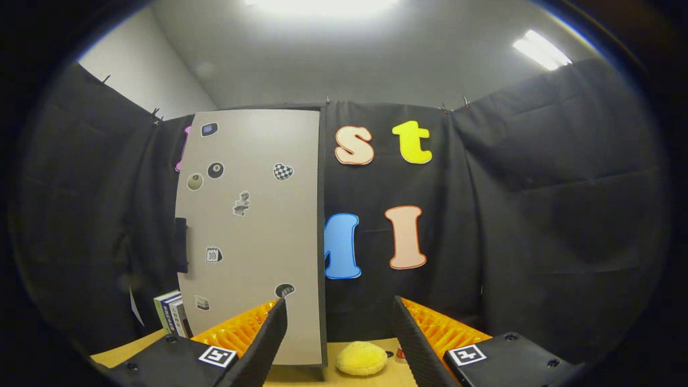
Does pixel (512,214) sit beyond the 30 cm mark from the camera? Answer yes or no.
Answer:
yes
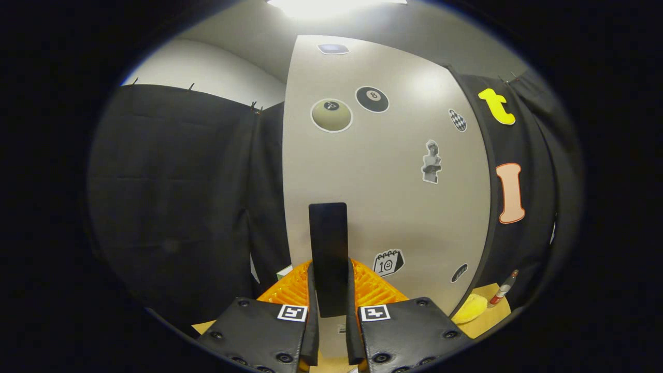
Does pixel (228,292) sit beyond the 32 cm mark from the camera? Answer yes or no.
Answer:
yes
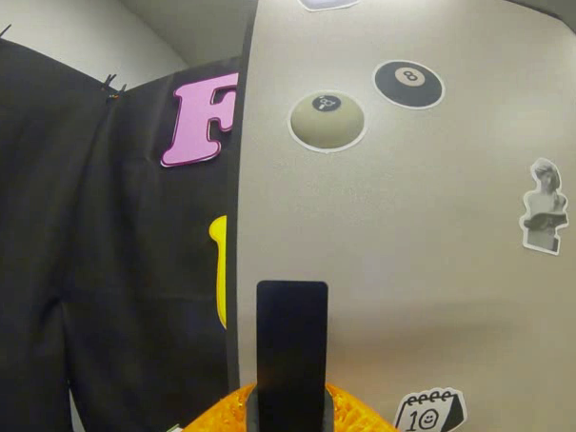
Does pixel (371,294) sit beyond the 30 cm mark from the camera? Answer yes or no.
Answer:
no
